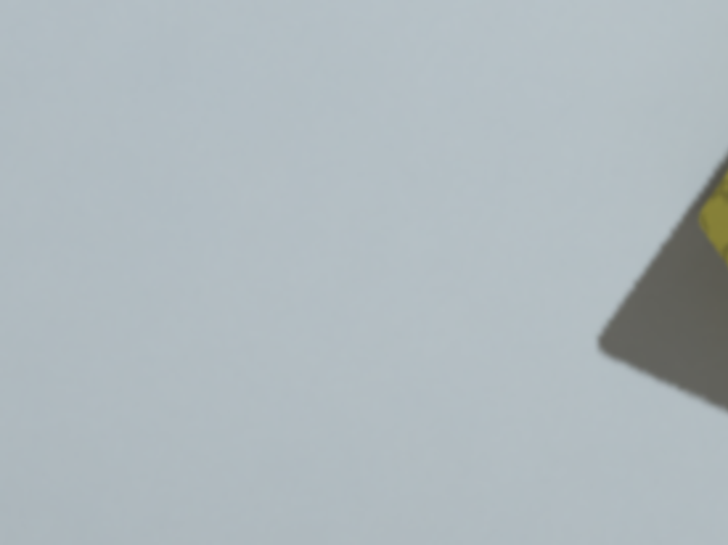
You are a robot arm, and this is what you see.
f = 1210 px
[request] Can you tell how far the spot at (48, 30) is from the camera (centimeters)?
[reply] about 18.1 centimetres
[request] At what distance from the camera does the spot at (11, 33) appear (centimeters)?
[reply] about 18.1 centimetres
[request] Relative to the camera, is the spot at (27, 9) farther off than the spot at (596, 411)?
[reply] nope
[request] Report the point-to-point distance between the spot at (27, 9) and the spot at (11, 33). Report lengths in centimeters.
[reply] about 0.4 centimetres
